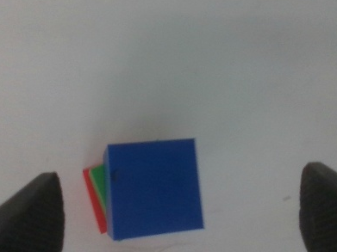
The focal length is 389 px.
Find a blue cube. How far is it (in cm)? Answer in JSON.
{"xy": [155, 187], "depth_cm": 21.9}
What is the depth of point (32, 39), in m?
0.380
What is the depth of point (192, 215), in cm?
22.4
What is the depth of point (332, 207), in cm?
9.8
